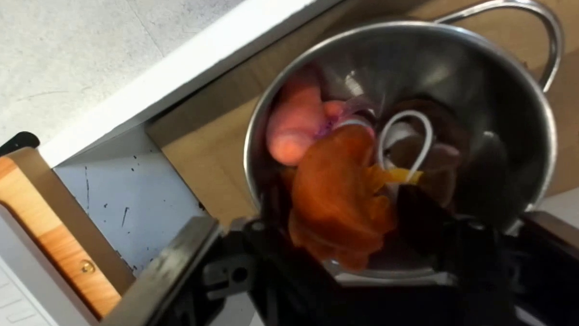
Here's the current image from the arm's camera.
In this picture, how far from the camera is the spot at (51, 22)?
I'd say 77.2 cm.
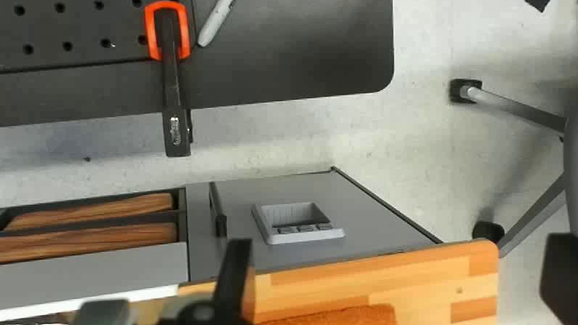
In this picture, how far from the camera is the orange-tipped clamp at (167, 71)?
I'd say 39.8 cm.
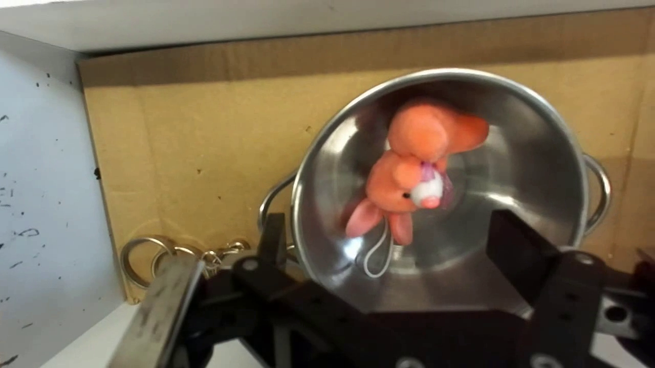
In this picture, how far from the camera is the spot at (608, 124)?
I'd say 19.5 cm.
